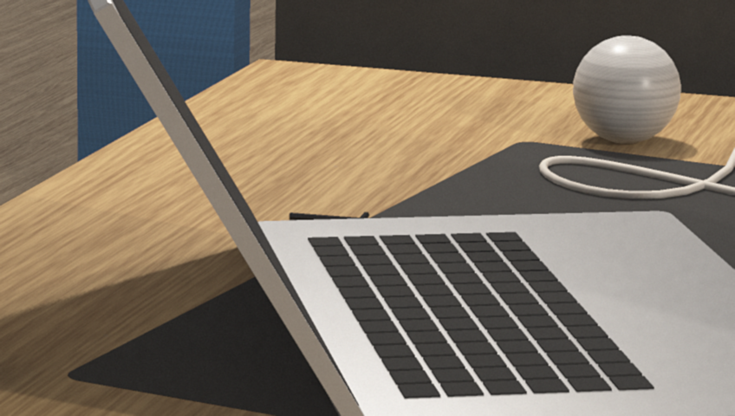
The laptop @ x=476, y=295 to the ball @ x=627, y=89, how far? I need it in meters. A rough figure will do. Digits only.
0.4
How far from the camera would you say the laptop @ x=476, y=295 is? I need it in meters. A rough figure will do. Digits only.
1.3
Which object has the greater depth, the ball @ x=627, y=89 or point x=456, y=312?
ball @ x=627, y=89
What depth does the camera see point x=514, y=271 at? I need it in meters. A rough figure will do. Digits only.
1.4
Quick one: depth of point x=383, y=280? I need it in meters. A rough figure will do. Digits only.
1.4
Which is the closer of the two, point x=17, y=383 or point x=620, y=157?
point x=17, y=383
Work out how far point x=150, y=102 is from the camera's viewpoint. I need it in meters. A rough figure will do. Digits only.
1.1
So how far is point x=383, y=280 from point x=150, y=102? I need it in meters. A rough figure will do. Digits only.
0.3
